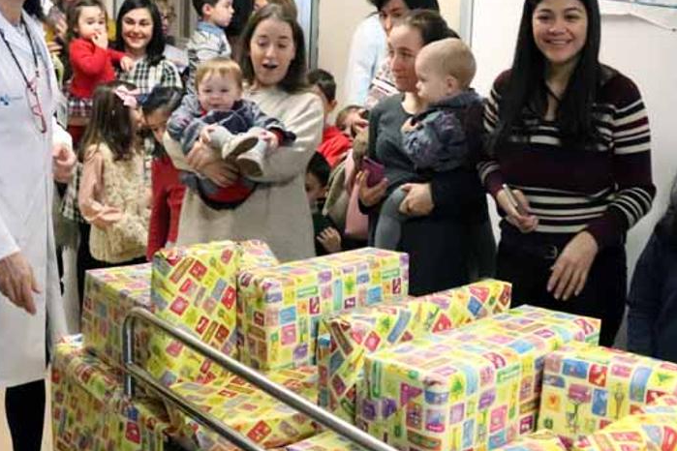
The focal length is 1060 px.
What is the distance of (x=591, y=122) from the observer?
233 cm

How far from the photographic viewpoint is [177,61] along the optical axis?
4.62 meters

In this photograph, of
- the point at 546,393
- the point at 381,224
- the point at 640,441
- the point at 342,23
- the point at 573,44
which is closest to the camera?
the point at 640,441

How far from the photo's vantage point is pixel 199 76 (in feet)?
8.93

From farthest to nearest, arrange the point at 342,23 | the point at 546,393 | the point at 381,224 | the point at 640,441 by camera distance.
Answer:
the point at 342,23
the point at 381,224
the point at 546,393
the point at 640,441

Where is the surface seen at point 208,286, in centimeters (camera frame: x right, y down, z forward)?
(-20, 10, 168)

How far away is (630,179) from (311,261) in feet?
3.22

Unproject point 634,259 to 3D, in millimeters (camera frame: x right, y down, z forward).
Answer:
(862, 99, 3098)

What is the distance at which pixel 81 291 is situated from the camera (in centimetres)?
392

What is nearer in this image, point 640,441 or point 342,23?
point 640,441

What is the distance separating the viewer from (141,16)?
14.2ft

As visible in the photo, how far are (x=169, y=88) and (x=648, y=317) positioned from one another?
1.81 meters

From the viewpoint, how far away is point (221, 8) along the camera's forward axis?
4.68 metres

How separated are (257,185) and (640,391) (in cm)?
156

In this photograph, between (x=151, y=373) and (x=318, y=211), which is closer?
(x=151, y=373)

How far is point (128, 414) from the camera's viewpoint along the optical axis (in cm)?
174

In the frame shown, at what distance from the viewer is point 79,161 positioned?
3.56 metres

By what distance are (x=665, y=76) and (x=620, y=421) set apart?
75.2 inches

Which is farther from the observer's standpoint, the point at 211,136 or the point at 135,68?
the point at 135,68

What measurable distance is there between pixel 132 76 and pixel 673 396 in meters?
3.26

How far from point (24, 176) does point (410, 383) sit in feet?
4.37

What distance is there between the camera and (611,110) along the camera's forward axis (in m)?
2.35

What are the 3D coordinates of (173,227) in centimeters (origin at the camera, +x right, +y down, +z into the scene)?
(-45, 1, 291)
